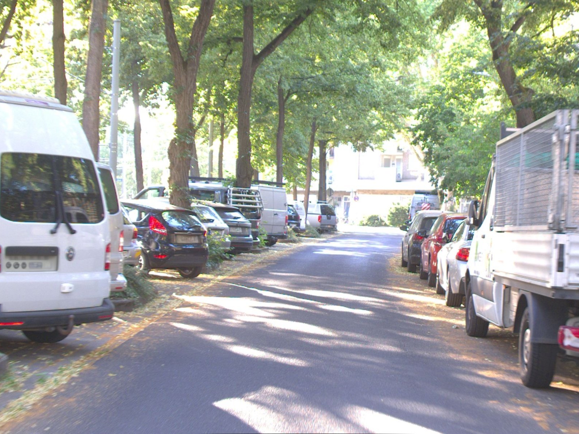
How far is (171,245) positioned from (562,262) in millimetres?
14846

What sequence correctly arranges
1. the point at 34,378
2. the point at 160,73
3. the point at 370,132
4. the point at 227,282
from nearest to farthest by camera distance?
1. the point at 34,378
2. the point at 227,282
3. the point at 160,73
4. the point at 370,132

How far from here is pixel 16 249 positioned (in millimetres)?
11150

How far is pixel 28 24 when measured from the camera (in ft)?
107

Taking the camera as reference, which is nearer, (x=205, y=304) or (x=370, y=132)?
(x=205, y=304)

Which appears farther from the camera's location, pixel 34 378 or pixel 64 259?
pixel 64 259

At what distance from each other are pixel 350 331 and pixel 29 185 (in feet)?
16.5

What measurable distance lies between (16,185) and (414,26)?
31.1 m

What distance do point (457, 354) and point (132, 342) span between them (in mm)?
3494

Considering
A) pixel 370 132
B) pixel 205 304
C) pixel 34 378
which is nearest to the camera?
pixel 34 378

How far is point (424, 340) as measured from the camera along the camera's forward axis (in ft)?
47.1

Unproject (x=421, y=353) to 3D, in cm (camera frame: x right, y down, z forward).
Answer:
(137, 142, 1297)

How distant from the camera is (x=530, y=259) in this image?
10.7 meters

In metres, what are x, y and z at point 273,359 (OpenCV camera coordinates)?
(-0.16, 1.39, 12.19)

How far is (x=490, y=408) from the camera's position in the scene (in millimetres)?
9573

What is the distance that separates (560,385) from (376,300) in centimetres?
992

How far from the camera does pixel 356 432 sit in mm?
8394

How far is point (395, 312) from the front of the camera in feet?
58.8

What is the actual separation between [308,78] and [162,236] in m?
28.8

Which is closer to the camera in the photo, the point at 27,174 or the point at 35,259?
the point at 35,259

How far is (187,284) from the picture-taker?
22556 mm

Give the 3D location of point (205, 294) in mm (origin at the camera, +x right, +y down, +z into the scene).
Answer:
(-1400, 1279, 20682)

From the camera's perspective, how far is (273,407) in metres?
9.34
